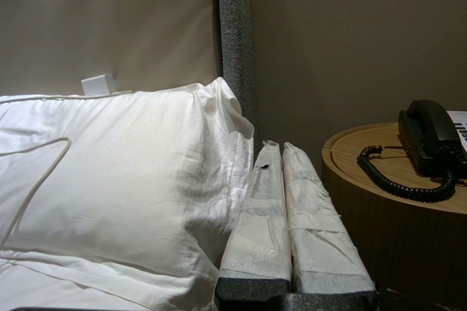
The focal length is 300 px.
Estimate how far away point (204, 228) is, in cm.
36.1
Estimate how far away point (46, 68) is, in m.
0.632
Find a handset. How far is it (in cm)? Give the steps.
Position in the image: (427, 112)
Edges: (422, 131), (450, 118)
Size in the image = sqrt((450 - 422)^2 + (131 - 118)^2) = 31 px
Physical size: about 4.7 cm
Distance = focal length * physical size / size in the image = 300 * 4.7 / 31 = 45.5 cm
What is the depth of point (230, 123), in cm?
51.9
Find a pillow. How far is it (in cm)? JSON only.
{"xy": [132, 210], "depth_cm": 32.7}
